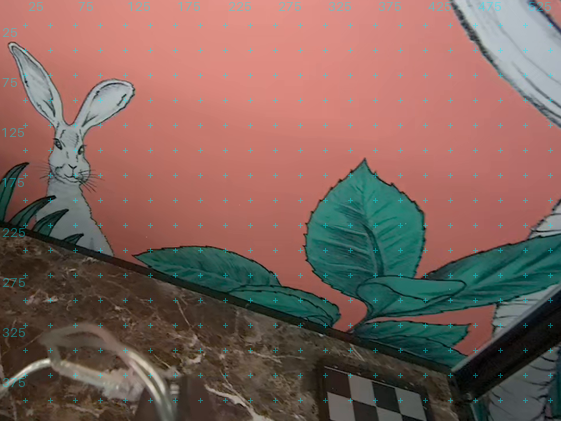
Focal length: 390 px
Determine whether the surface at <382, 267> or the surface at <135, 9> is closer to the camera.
the surface at <135, 9>
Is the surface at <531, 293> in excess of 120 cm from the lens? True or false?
false
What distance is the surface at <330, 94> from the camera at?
46.6 cm
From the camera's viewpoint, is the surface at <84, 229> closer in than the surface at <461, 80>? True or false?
false
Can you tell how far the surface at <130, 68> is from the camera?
43.4 cm
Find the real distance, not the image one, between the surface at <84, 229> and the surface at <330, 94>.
41.8 cm
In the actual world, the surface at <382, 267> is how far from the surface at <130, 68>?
42.9 cm
